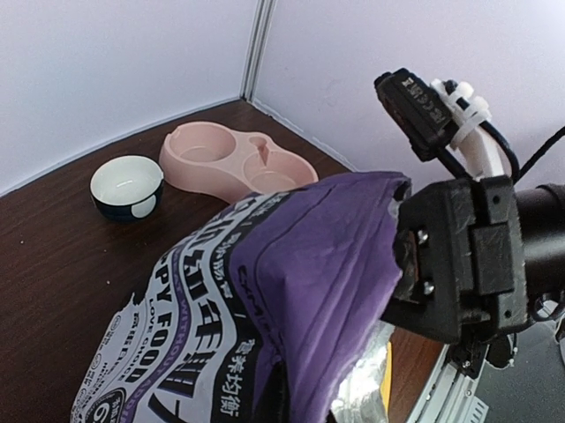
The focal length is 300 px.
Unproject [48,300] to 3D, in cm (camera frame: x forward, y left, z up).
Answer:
(29.8, 32.3, -10.6)

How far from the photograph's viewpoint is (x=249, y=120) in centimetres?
69.2

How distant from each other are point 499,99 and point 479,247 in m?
0.51

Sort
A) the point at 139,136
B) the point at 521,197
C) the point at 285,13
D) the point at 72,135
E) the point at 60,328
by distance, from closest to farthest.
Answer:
the point at 521,197, the point at 60,328, the point at 72,135, the point at 139,136, the point at 285,13

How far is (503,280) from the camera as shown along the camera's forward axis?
9.0cm

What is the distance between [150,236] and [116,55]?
1.173 ft

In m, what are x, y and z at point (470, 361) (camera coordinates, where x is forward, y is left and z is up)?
(0.372, -0.283, -0.222)

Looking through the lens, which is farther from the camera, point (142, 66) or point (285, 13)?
point (285, 13)

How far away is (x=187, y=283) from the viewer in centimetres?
13.5

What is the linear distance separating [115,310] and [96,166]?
298 mm

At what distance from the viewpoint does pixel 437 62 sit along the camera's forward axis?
0.47m

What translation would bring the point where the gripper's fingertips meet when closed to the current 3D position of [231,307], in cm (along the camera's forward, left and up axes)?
(1.8, 2.4, 1.9)

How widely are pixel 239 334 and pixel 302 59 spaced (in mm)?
699

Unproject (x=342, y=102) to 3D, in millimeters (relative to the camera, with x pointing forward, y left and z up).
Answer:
(645, -120, 274)

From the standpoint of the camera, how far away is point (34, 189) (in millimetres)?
400

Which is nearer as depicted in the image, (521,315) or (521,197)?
(521,315)

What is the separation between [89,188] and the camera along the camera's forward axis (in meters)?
0.44

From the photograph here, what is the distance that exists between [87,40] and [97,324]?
0.46m

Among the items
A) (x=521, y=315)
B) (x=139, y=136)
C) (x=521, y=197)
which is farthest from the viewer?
(x=139, y=136)

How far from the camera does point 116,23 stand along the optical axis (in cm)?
39.0

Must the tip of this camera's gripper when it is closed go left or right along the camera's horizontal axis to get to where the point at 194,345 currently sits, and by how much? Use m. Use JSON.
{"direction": "left", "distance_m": 0.040}

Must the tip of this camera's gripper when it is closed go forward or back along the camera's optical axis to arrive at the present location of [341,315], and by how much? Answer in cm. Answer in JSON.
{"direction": "back", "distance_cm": 1.7}

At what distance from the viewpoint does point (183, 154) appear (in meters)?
0.53

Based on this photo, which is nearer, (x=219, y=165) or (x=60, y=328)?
(x=60, y=328)

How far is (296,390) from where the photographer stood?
66mm

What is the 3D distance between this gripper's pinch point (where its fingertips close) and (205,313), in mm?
47

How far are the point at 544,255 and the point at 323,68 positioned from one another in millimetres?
645
